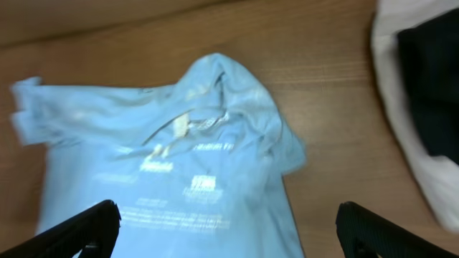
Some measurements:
How far ahead of your fingertips is the blue cloth located at (182, 149), counting only the way the gripper faces?
Answer:
269 millimeters
